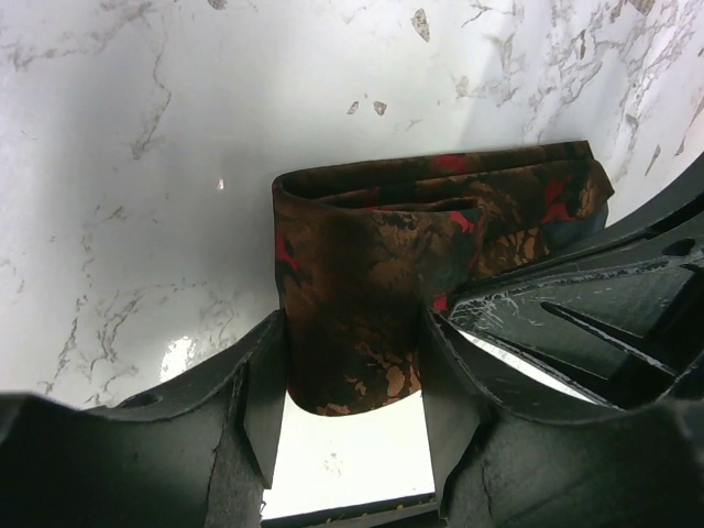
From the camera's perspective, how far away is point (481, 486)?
73 millimetres

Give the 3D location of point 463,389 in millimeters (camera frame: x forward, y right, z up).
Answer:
(84, 21, -24)

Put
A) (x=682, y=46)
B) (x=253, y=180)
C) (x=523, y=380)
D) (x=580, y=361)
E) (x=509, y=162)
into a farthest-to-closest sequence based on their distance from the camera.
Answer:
(x=682, y=46) > (x=509, y=162) > (x=580, y=361) > (x=253, y=180) > (x=523, y=380)

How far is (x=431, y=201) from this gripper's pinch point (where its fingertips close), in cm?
6.0

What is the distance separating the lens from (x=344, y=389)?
0.142 m

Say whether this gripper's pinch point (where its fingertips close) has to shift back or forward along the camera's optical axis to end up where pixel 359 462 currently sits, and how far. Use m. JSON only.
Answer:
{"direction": "forward", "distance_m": 0.069}

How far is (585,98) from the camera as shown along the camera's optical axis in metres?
0.222

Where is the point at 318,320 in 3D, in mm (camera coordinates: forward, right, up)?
(136, -13, -17)

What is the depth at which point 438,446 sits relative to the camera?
11.0 cm

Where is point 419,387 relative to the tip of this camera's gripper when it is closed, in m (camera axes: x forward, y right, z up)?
(0.005, 0.024, -0.025)

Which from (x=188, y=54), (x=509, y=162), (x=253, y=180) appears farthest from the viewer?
(x=509, y=162)

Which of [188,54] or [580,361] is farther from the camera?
[580,361]

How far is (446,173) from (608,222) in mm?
156

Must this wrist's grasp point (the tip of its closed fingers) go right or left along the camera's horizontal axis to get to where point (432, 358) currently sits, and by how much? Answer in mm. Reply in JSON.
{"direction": "right", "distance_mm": 22}

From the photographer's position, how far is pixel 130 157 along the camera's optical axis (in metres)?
0.121

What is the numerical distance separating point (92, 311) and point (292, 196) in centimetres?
6.9

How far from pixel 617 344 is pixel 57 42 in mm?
193

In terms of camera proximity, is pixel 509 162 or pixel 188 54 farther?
pixel 509 162

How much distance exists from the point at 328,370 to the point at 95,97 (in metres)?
0.102

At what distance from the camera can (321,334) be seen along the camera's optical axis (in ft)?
0.451

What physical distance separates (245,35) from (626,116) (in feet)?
0.741

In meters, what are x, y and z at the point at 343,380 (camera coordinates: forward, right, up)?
(0.141, -0.005, -0.038)

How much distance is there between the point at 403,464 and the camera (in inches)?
9.40

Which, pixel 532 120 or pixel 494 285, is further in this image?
pixel 532 120

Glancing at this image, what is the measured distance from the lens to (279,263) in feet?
0.461

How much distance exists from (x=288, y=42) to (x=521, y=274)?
11.7 cm

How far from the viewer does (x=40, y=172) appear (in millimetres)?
111
